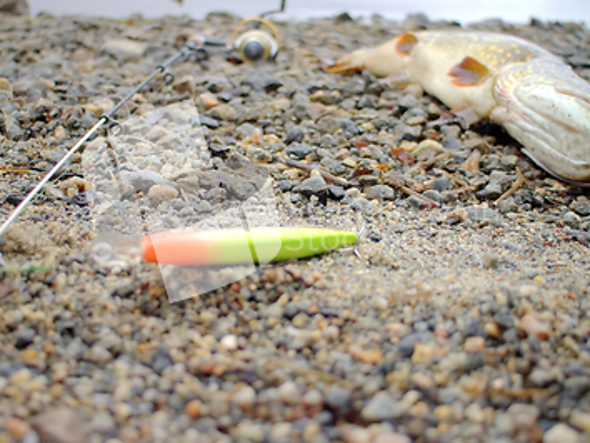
### Give the true size of the green float body at 242,245 along its longest axis.
a) 8.4 centimeters
b) 12.6 centimeters
b

### In this picture, how far from the camera is the green float body at 242,245?
a) 15.7 centimeters
b) 9.8 centimeters
c) 25.1 centimeters
d) 40.1 centimeters
d

### What width must the gripper clear to close on the green float body at 242,245?
2.1 centimeters

